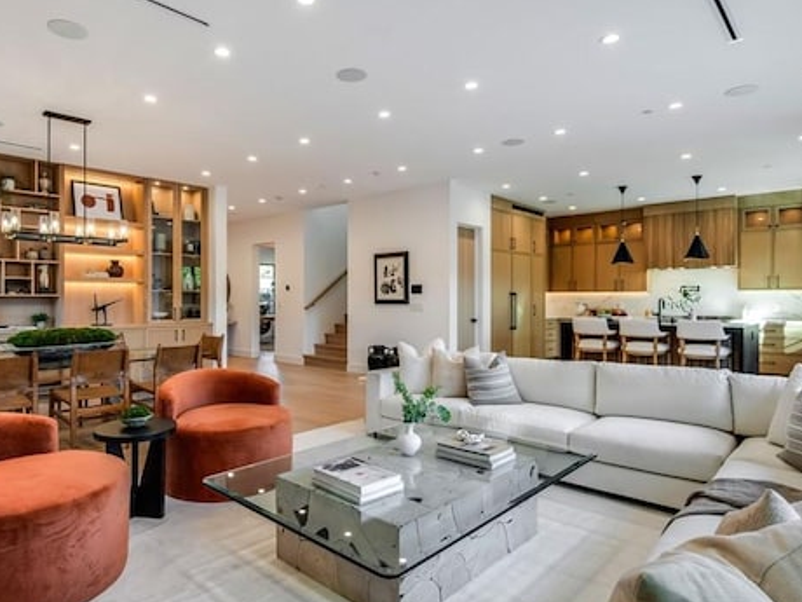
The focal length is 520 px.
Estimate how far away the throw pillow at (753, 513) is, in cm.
126.6
